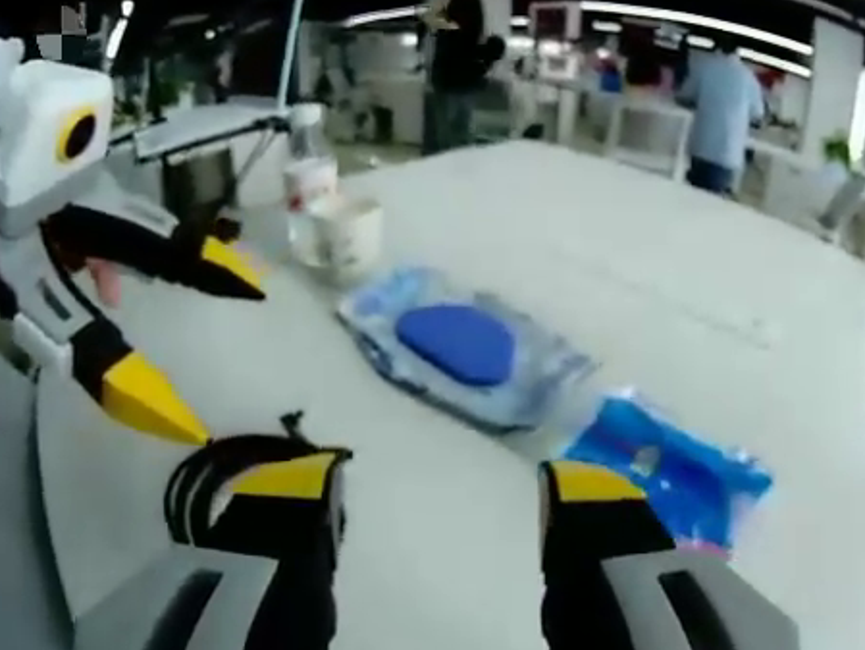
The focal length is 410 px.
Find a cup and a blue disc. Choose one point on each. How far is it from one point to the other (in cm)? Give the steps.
Cup: at (347, 222), depth ≈ 36.6 cm
Blue disc: at (463, 342), depth ≈ 32.3 cm
Difference in the image plane ≈ 14.4 cm
Depth difference = 36.6 − 32.3 = 4.3 cm
Distance = √(difference in the image plane² + depth difference²) = √(14.4² + 4.3²) = 15.0 cm
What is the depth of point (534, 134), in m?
2.988
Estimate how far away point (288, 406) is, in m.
0.274
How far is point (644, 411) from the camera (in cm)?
21.0
